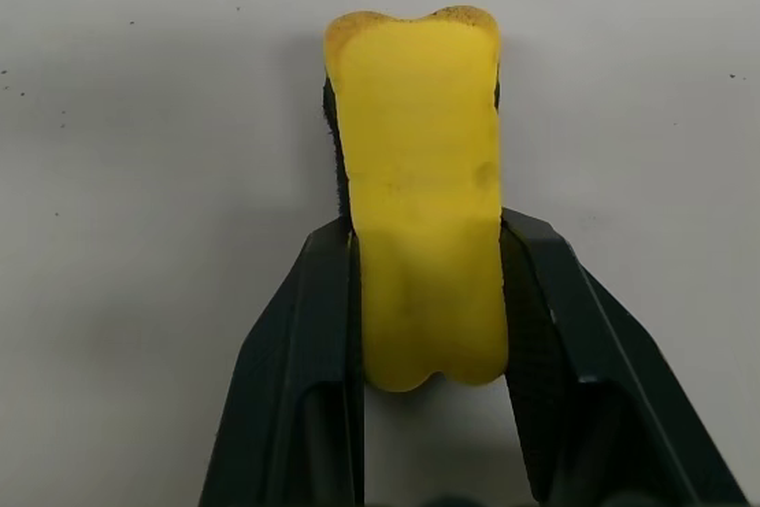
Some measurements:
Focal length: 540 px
Question: how long is the thing, the small bright yellow eraser block
Answer: roughly 5.8 cm

Question: Find the true width of the small bright yellow eraser block.
Answer: roughly 2.5 cm

Question: Compute the depth of the small bright yellow eraser block in camera coordinates.
Answer: roughly 9.0 cm

